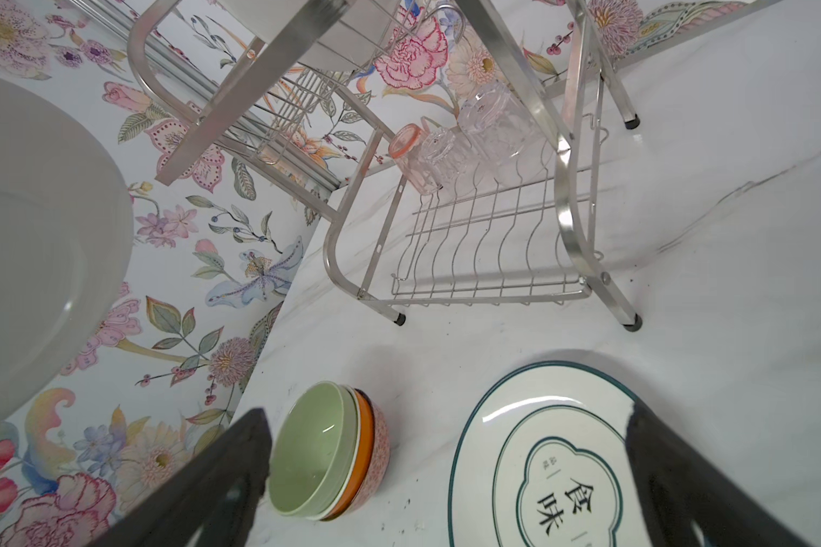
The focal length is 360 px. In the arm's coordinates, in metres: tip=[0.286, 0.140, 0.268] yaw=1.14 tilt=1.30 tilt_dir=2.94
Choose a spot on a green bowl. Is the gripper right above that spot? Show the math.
Green bowl: pixel (315, 444)
Going straight down, the gripper lands at: (678, 518)
Offset right in the picture ≈ -0.341 m
Offset up in the picture ≈ 0.081 m
Picture right, in the arm's axes = (cos(yaw), sin(yaw)) = (cos(1.14), sin(1.14)) = (0.418, 0.909)
Picture up, in the arm's axes = (-sin(yaw), cos(yaw)) = (-0.909, 0.418)
Move = offset right × picture right + offset up × picture up = -0.341 × (0.418, 0.909) + 0.081 × (-0.909, 0.418) = (-0.216, -0.276) m
Target = tip + move = (0.286, 0.140) + (-0.216, -0.276) = (0.070, -0.136) m
Distance to move = √((-0.216)² + (-0.276)²) = 0.350 m
Lined up (within 0.02 m)? 0.350 ≥ 0.02, so no
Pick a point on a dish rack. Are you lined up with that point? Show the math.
Dish rack: pixel (474, 226)
Going straight down, the gripper lands at: (678, 518)
Offset right in the picture ≈ -0.138 m
Offset up in the picture ≈ 0.322 m
Picture right, in the arm's axes = (cos(yaw), sin(yaw)) = (cos(1.14), sin(1.14)) = (0.418, 0.909)
Picture up, in the arm's axes = (-sin(yaw), cos(yaw)) = (-0.909, 0.418)
Move = offset right × picture right + offset up × picture up = -0.138 × (0.418, 0.909) + 0.322 × (-0.909, 0.418) = (-0.350, 0.009) m
Target = tip + move = (0.286, 0.140) + (-0.350, 0.009) = (-0.064, 0.149) m
Distance to move = √((-0.350)² + 0.009²) = 0.350 m
Lined up (within 0.02 m)? 0.350 ≥ 0.02, so no
